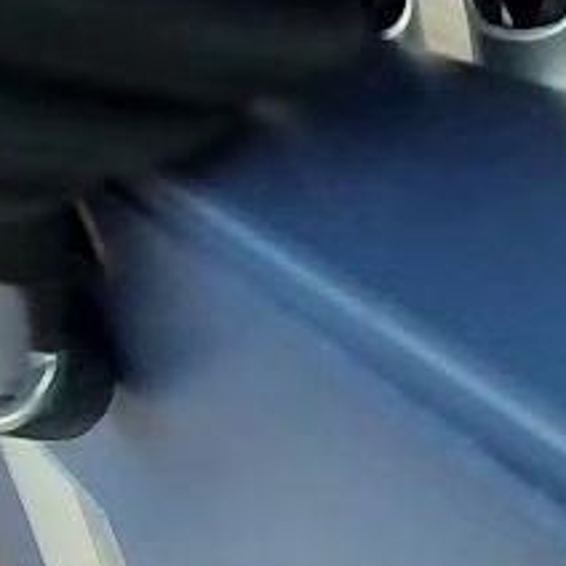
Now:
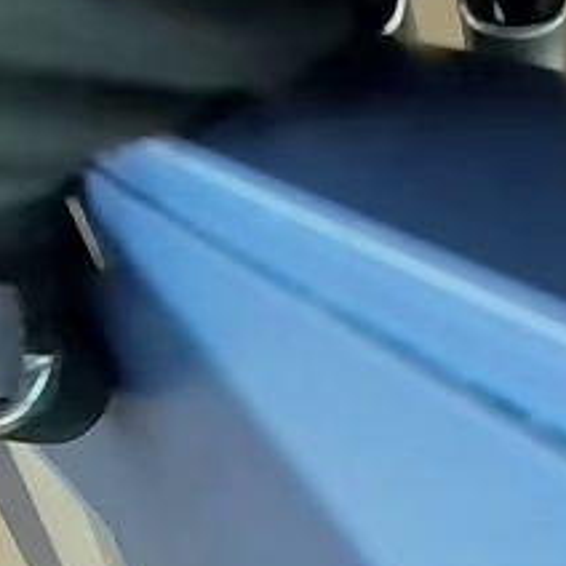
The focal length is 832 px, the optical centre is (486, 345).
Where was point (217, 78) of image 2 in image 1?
on the gripper
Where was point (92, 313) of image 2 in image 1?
on the gripper
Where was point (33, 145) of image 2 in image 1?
on the gripper
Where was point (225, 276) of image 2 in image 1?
moved
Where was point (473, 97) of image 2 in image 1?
on the gripper
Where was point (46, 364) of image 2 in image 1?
on the gripper
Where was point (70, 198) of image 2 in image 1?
on the gripper
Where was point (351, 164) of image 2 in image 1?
on the gripper
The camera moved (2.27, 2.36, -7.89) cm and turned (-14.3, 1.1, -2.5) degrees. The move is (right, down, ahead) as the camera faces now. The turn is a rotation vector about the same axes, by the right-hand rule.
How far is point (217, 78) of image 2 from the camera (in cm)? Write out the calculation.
Same point in image 1: it moves with the camera, so can't triangulate
Depth ≈ 7.2 cm
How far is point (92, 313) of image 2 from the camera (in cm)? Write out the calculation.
Same point in image 1: it moves with the camera, so can't triangulate
Depth ≈ 9.3 cm
